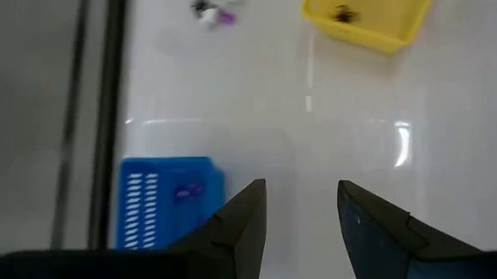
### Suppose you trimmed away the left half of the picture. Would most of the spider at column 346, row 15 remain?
yes

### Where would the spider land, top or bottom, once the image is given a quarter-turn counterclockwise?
top

